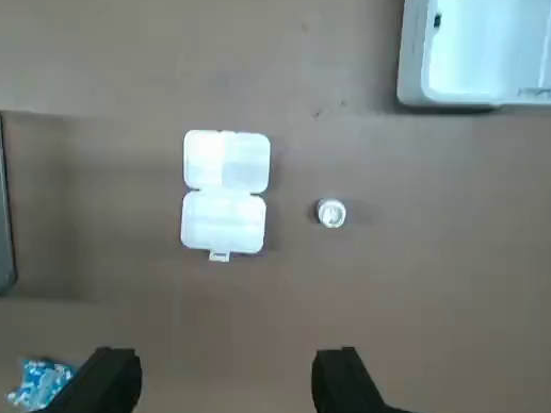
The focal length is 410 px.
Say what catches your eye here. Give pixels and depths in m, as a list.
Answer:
- box (224, 192): 0.538 m
- bottle (331, 213): 0.512 m
- crumpled blue packet (37, 381): 0.580 m

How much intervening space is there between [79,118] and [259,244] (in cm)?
29.2

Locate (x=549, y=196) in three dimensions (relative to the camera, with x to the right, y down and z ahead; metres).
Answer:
(0.348, -0.012, 0.541)

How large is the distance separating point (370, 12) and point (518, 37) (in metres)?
0.17

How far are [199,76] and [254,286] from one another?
290 millimetres

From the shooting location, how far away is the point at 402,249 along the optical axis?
0.56m

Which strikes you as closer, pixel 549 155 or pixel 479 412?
pixel 549 155

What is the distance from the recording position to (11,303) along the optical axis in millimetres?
589

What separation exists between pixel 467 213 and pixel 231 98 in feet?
1.11

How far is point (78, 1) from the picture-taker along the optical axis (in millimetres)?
514

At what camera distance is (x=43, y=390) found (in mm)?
583

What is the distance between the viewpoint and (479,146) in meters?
0.53

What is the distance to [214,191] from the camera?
0.54 meters

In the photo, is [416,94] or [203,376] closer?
[416,94]

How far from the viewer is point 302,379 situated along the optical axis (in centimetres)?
59.6

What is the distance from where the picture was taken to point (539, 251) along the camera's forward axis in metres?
0.55

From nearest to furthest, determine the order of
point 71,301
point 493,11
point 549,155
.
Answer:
point 493,11 → point 549,155 → point 71,301

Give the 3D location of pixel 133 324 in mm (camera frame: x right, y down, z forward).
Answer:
(-209, 174, 589)
